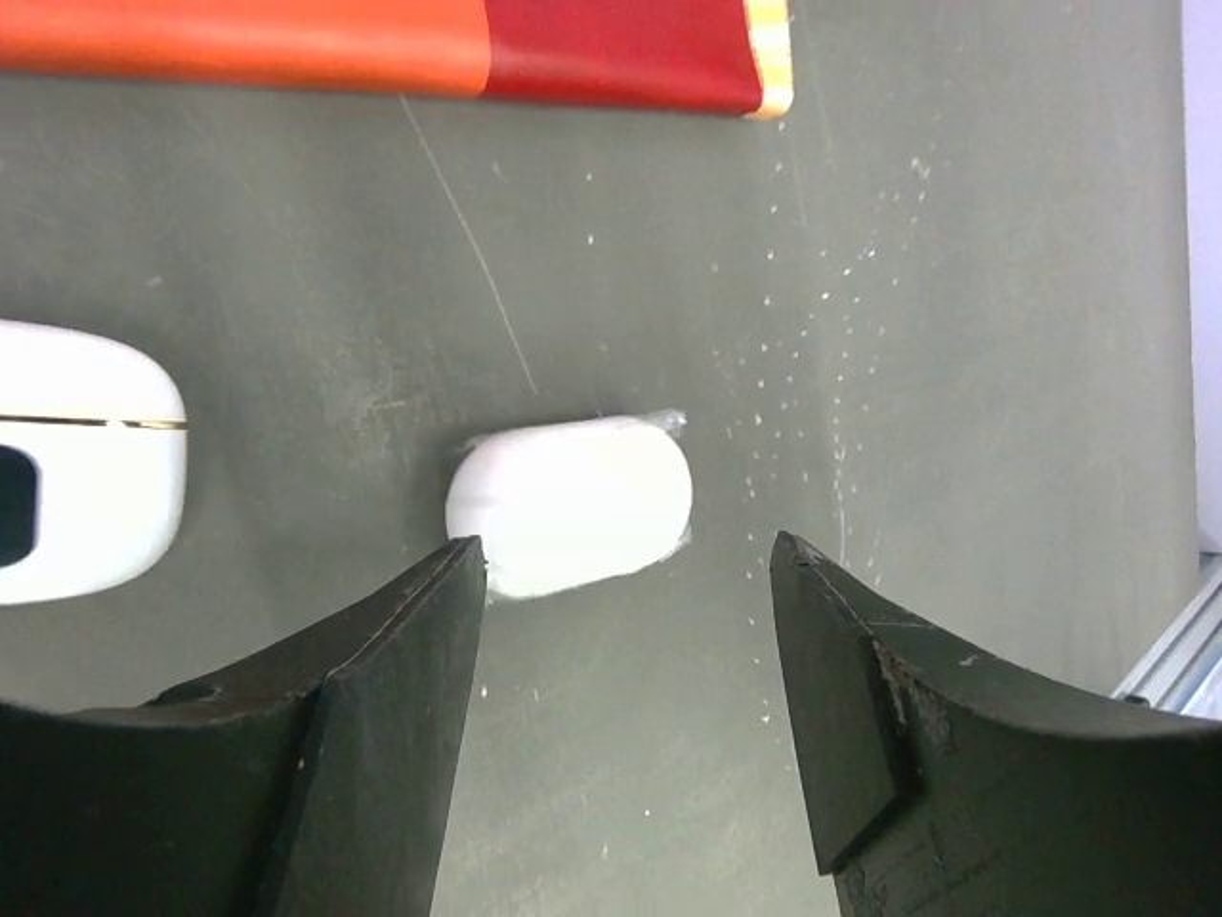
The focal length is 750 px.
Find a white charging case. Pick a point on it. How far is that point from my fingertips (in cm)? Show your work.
Where the fingertips would meet: at (625, 556), depth ≈ 14.9 cm
White charging case: at (90, 411), depth ≈ 11.8 cm
Forward = object depth - fingertip depth = 11.8 - 14.9 = -3.1 cm
Right of the fingertips ≈ -8.6 cm
Down from the fingertips ≈ -2.7 cm
Straight-line distance = √(forward² + right² + down²) = √((-3.1)² + (-8.6)² + (-2.7)²) = 9.5 cm
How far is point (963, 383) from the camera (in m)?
0.326
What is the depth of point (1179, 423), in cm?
50.6
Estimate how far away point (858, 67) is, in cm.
27.0
